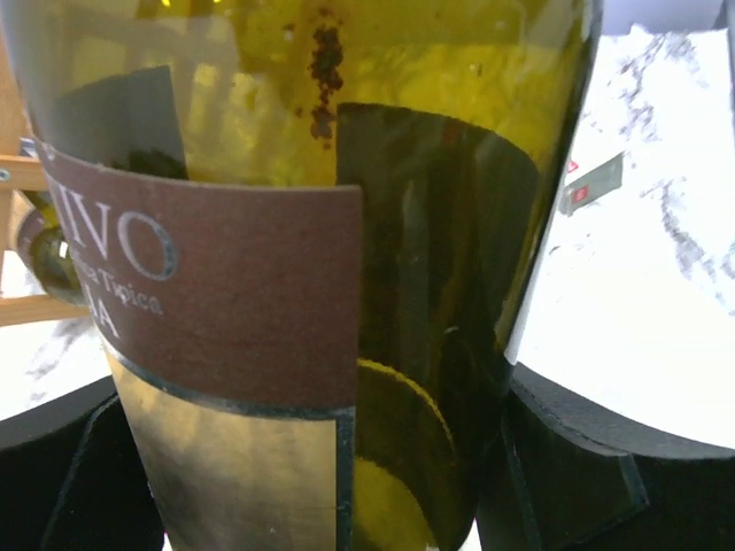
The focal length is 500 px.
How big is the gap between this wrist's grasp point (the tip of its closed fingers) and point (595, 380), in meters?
0.224

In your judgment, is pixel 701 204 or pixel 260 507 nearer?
pixel 260 507

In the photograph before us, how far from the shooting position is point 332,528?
0.078 m

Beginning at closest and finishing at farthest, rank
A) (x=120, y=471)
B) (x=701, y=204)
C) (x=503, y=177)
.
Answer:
(x=503, y=177) → (x=120, y=471) → (x=701, y=204)

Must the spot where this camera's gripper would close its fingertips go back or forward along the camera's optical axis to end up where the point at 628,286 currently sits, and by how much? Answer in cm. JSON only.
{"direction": "forward", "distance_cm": 19.1}

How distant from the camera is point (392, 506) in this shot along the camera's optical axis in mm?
81

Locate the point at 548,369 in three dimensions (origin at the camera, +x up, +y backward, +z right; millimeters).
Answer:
(-59, -317, 114)

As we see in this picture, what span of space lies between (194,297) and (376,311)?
0.073 ft

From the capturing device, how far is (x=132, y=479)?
0.095 metres

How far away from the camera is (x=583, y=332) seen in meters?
0.327

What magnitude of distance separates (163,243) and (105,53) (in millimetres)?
21

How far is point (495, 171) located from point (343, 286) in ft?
0.077

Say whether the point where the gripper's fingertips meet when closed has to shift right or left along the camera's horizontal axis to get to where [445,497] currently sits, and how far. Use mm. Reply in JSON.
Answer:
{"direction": "right", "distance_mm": 26}

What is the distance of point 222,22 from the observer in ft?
0.157

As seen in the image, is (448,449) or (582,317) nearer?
(448,449)

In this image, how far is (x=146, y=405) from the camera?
2.89 inches

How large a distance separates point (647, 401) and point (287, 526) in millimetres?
282

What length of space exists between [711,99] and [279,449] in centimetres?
49.7

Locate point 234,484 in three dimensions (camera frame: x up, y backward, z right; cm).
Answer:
(-3.2, -7.4, -2.0)

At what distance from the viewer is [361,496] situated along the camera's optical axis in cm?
7.7

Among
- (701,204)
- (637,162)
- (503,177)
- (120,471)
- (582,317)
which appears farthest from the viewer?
(637,162)

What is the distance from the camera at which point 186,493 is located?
79 millimetres

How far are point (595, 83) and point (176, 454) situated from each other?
0.505 m

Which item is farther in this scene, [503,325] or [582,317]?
[582,317]

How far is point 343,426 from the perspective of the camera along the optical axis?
0.070m

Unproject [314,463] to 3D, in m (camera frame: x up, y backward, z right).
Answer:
(-0.027, -0.072, -0.008)

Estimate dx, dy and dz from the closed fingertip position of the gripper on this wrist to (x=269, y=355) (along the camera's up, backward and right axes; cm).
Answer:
(1.1, 8.6, 0.0)
